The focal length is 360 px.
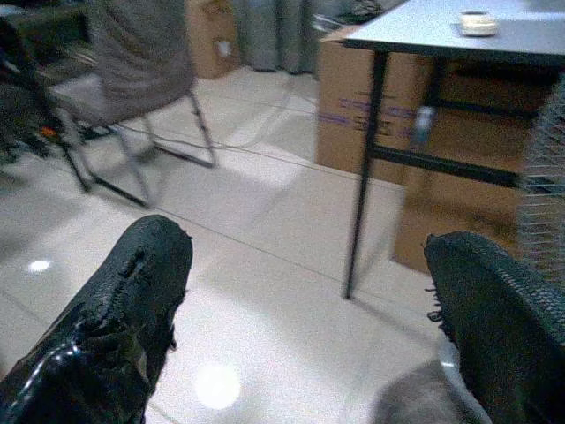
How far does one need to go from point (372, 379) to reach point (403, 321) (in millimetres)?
180

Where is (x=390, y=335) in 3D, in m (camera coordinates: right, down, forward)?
(0.279, 0.319, 0.913)

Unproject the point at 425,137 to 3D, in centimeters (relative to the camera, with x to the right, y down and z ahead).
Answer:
(30.1, -15.1, 74.7)

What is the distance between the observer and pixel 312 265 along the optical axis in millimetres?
1115

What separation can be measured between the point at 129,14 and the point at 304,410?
1.103 m

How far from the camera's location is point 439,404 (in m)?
0.398

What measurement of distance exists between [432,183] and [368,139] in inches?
8.98

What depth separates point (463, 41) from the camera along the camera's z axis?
1.807 feet

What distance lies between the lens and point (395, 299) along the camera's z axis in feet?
3.259

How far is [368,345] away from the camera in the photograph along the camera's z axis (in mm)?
896

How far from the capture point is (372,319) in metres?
0.952

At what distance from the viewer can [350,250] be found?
35.36 inches

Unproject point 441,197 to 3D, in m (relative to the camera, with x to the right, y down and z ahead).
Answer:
(0.396, -0.030, 0.881)

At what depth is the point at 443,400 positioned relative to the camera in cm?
39.9

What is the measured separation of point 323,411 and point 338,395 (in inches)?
1.94

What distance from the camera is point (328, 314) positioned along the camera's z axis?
0.971 meters

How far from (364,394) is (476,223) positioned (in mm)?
479
